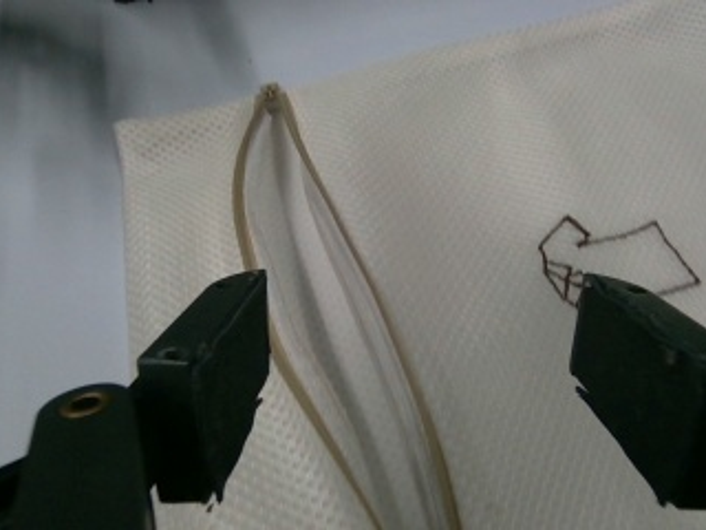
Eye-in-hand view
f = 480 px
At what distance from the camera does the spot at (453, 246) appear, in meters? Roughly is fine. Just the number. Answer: 0.21
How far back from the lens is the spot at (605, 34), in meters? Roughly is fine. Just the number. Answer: 0.27
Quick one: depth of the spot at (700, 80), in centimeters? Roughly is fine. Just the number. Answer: 25
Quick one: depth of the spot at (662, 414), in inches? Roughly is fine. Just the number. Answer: 3
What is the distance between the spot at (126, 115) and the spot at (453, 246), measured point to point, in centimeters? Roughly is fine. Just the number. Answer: 18
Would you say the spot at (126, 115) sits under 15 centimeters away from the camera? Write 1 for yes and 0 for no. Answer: 0
